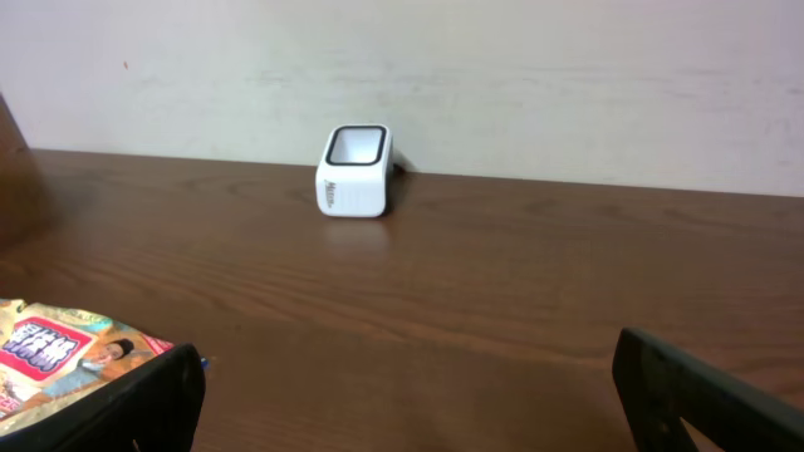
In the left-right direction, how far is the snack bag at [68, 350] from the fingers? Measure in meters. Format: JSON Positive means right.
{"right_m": -0.24}
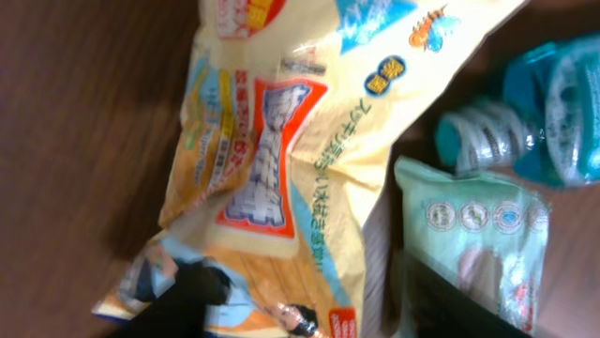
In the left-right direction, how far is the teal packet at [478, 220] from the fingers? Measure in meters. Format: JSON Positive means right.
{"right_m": 0.09}
